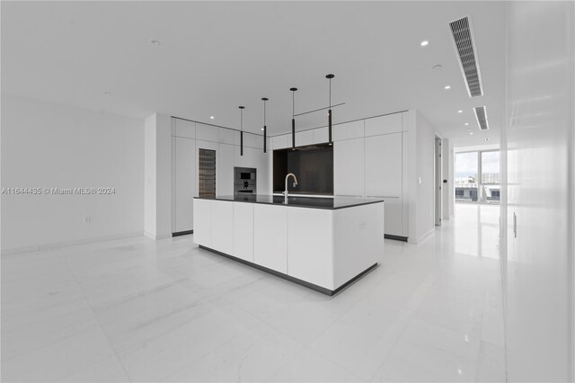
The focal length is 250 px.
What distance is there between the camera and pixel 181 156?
608cm

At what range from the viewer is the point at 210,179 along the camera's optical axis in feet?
21.9

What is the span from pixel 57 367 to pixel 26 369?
20 centimetres

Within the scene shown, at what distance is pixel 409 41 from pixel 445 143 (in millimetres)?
7070

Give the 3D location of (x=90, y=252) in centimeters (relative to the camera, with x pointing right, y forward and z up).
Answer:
(-366, 462, -113)

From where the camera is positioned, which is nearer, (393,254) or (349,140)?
(393,254)

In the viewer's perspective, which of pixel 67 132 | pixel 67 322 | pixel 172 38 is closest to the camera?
pixel 67 322

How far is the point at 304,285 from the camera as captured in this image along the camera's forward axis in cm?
303

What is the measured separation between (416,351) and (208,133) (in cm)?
626

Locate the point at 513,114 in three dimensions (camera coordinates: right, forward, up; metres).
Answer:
(1.31, 1.45, 0.45)

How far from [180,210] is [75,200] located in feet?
6.63

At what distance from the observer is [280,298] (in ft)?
8.90

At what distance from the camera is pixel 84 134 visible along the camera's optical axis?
5309 mm

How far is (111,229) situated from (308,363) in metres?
5.75

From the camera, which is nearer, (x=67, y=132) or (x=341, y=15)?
(x=341, y=15)

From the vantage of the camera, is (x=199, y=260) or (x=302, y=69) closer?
(x=302, y=69)

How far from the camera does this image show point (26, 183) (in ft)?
15.2

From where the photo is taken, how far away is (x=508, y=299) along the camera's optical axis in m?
1.60

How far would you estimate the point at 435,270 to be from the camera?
11.8ft

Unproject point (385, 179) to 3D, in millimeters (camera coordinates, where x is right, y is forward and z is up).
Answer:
(2220, 5625, 274)

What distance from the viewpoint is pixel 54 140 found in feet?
16.2

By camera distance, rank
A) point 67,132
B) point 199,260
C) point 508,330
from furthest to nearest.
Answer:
point 67,132, point 199,260, point 508,330

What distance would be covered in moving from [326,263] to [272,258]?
841mm
